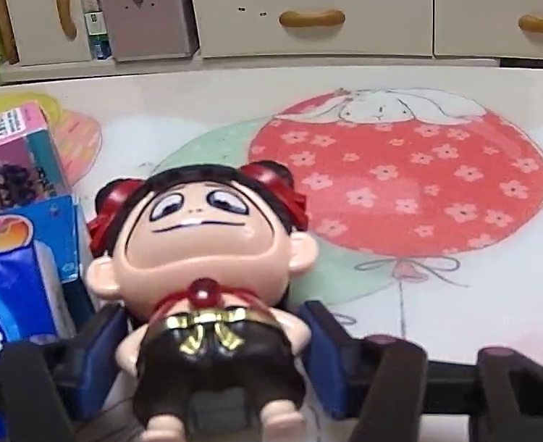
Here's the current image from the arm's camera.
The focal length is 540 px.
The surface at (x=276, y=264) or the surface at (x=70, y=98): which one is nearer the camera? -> surface at (x=276, y=264)
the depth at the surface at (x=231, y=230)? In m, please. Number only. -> 0.120
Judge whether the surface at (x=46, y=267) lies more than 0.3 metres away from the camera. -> no
